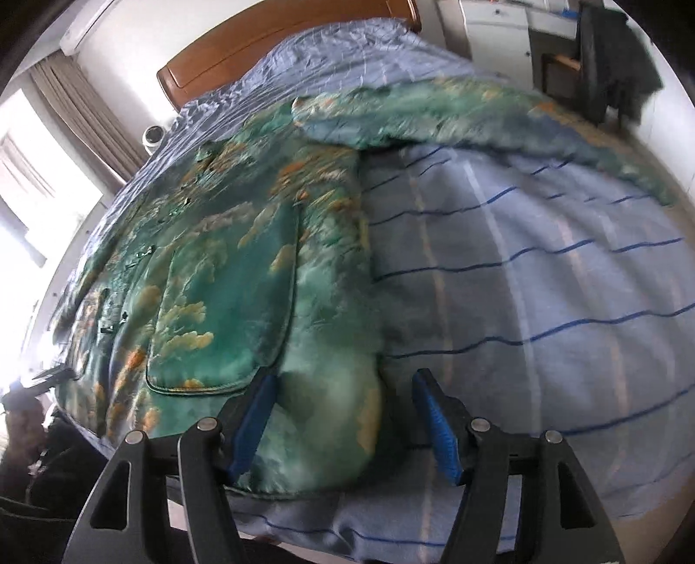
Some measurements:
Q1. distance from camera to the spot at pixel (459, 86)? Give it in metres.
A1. 0.21 metres

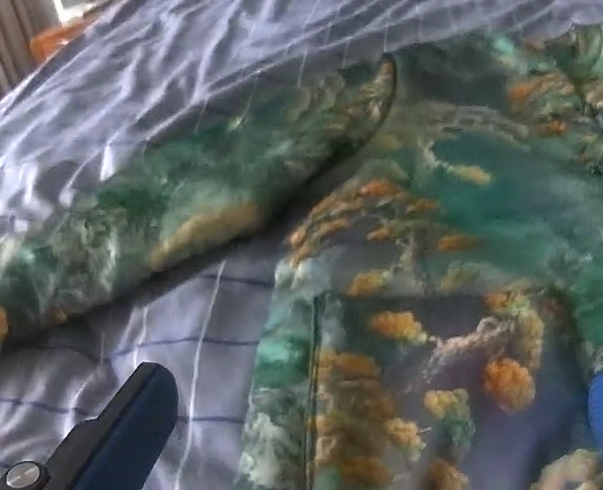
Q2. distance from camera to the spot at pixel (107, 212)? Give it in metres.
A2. 0.41 metres

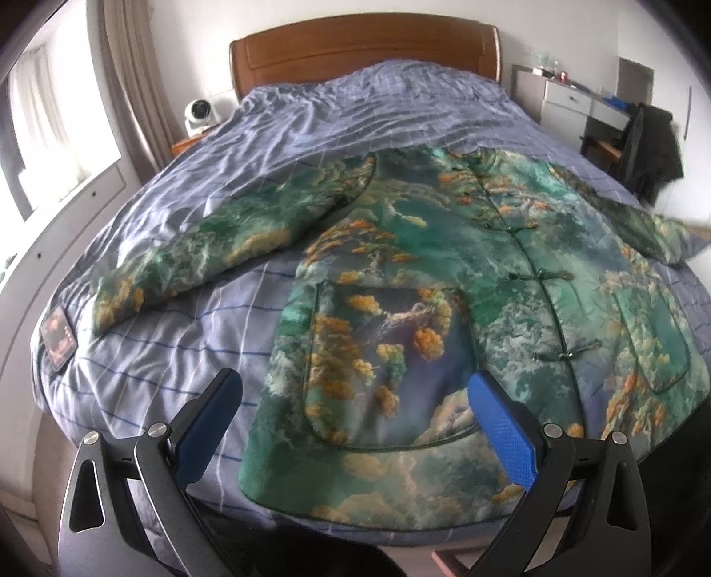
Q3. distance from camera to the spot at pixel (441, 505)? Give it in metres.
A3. 0.15 metres

